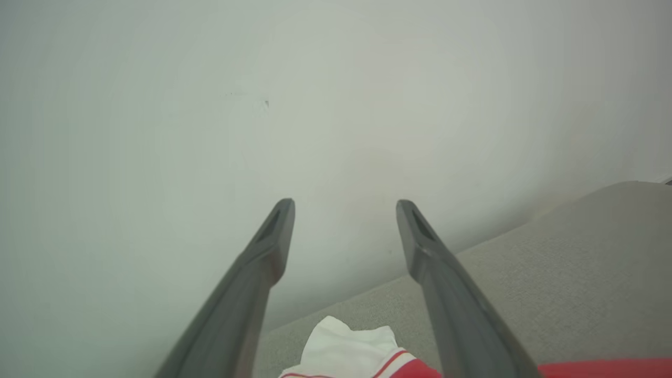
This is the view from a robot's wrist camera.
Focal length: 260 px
**Please tell me the depth of the spot at pixel column 409, row 185 as seen from the camera. (in inches) Round it.**
19

**Under 30 inches from the camera, the spot at pixel column 212, row 23? Reply YES or NO.**
YES

**Depth to the spot at pixel column 444, row 151, please. (in inches) Round it.**
18

